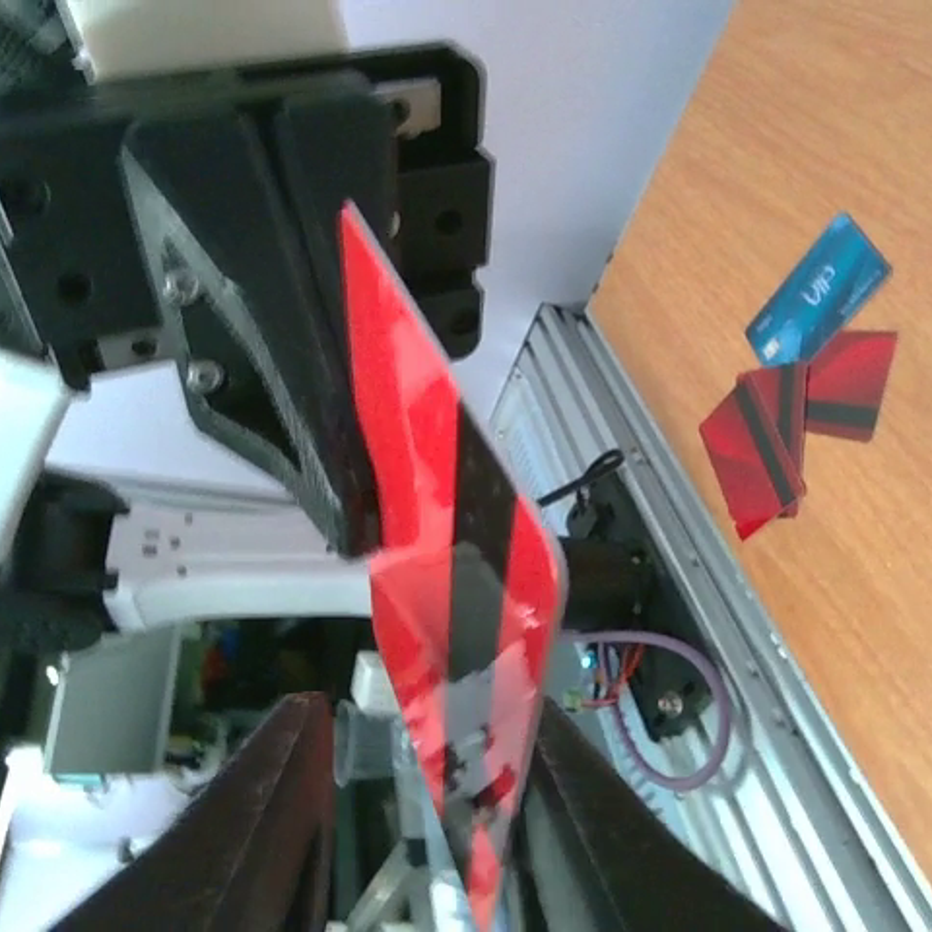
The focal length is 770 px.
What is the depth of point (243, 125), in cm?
12.5
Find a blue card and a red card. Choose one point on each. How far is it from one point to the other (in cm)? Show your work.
Blue card: at (841, 270), depth: about 39.2 cm
Red card: at (781, 383), depth: about 42.2 cm
Offset in the image plane: about 5.8 cm
Depth offset = 42.2 - 39.2 = 3.0 cm
Total distance = sqrt(offset in the image plane^2 + depth offset^2) = sqrt(5.8^2 + 3.0^2) = 6.5 cm
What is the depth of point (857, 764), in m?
0.345
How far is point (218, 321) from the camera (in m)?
0.143
